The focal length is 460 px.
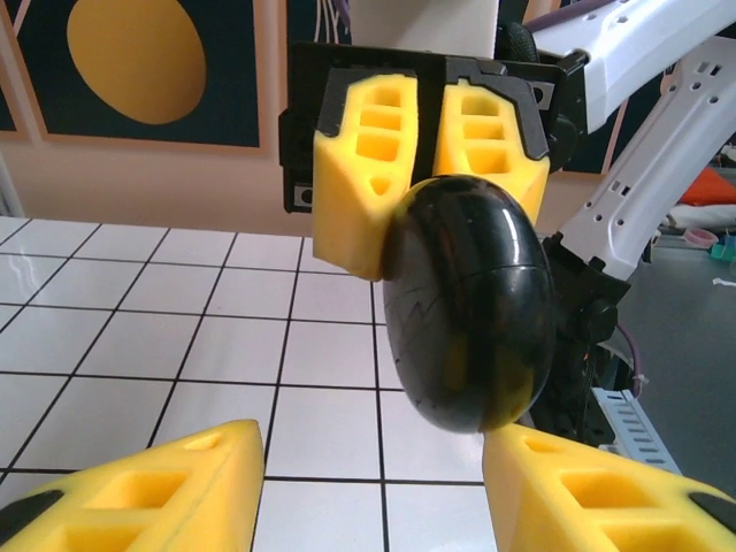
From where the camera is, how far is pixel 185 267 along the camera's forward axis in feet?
1.975

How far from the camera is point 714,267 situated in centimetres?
72.7

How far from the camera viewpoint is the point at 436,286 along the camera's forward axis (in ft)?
0.253

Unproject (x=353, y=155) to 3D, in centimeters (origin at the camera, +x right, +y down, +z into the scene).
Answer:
(-0.3, -2.9, 10.6)

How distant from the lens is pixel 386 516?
356 mm

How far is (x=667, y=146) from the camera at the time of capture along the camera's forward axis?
1.175 ft

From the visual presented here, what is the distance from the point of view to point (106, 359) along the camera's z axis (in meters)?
0.460

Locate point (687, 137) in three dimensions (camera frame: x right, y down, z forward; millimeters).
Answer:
(250, -110, 350)

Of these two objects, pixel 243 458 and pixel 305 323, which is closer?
pixel 243 458

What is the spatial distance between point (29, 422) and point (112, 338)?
0.367ft

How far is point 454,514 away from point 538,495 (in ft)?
1.109

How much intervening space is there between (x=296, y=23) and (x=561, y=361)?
524 mm

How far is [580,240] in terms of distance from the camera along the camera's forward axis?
400mm

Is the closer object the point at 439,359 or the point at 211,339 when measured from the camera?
the point at 439,359

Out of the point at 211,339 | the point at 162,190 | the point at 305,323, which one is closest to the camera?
the point at 211,339

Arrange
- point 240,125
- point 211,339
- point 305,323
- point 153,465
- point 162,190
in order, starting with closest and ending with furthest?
point 153,465 → point 211,339 → point 305,323 → point 240,125 → point 162,190

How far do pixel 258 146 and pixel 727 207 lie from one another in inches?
32.80

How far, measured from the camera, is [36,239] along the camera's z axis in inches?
24.54

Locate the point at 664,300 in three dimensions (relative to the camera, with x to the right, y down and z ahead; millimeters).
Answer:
(422, 31, 637)

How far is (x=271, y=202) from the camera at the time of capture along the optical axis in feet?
2.389

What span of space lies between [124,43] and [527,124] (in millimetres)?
661

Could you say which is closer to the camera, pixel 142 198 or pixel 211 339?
pixel 211 339

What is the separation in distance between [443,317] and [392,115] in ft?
0.221
